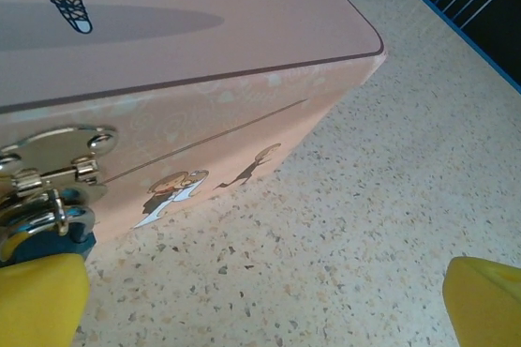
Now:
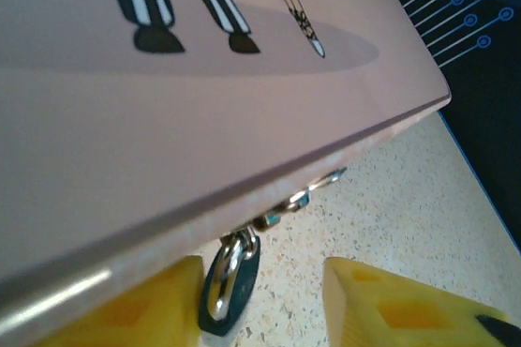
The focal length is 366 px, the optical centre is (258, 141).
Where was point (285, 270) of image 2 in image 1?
[272, 204]
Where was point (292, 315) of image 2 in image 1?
[280, 239]
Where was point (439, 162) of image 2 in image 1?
[483, 106]
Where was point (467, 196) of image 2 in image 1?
out of view
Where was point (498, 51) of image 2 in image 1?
out of view
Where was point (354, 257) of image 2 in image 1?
[358, 193]
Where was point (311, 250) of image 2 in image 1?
[303, 188]
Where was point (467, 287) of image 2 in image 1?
out of view
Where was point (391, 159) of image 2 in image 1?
[410, 107]
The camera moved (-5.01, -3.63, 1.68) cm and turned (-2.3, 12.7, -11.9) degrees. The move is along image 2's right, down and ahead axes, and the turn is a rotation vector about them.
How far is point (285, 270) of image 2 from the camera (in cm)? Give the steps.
In image 1: (272, 204)
Lens distortion: small
With the camera's turn undone = (272, 204) rotated by (2.3, -12.7, 11.9) degrees = (179, 183)
Parallax in x = 179 - 285 = -106 px
Pixels from centre = 179 - 258 = -79 px
Depth = (focal length × move right - pixels from centre × move ahead) / parallax = (366 × (-5.01) - (-79) × 1.68) / (-106) = (-1833.66 - (-132.72)) / (-106) = -1700.94 / (-106) = 16.0 cm
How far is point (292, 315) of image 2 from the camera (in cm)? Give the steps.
In image 1: (280, 239)
Lens distortion: small
With the camera's turn undone = (280, 239) rotated by (2.3, -12.7, 11.9) degrees = (180, 219)
Parallax in x = 180 - 292 = -112 px
Pixels from centre = 180 - 258 = -78 px
Depth = (focal length × move right - pixels from centre × move ahead) / parallax = (366 × (-5.01) - (-78) × 1.68) / (-112) = (-1833.66 - (-131.04)) / (-112) = -1702.62 / (-112) = 15.2 cm
